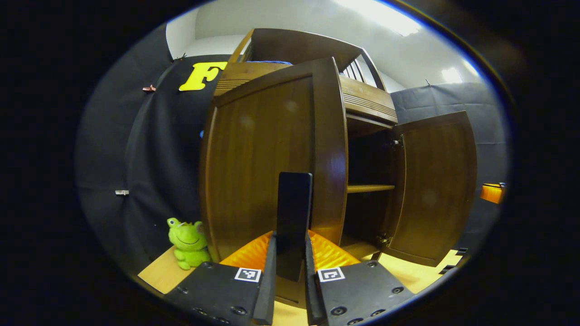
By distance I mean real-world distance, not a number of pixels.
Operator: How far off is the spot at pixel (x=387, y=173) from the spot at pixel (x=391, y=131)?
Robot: Straight line: 0.160 metres.
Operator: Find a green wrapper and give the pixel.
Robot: I can't answer that: there isn't a green wrapper in the photo.
